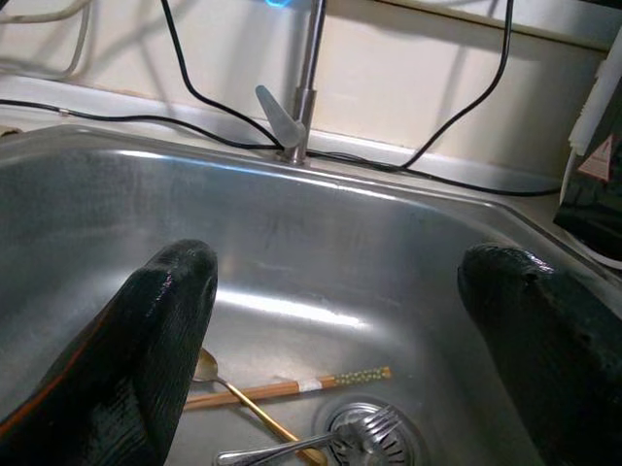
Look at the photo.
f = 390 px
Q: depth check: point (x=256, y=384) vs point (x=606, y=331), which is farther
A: point (x=256, y=384)
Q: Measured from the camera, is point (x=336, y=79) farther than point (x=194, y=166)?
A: Yes.
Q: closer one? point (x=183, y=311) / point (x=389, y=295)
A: point (x=183, y=311)
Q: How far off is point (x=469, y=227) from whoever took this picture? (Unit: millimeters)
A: 430
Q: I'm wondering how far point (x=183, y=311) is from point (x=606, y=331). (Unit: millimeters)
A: 72
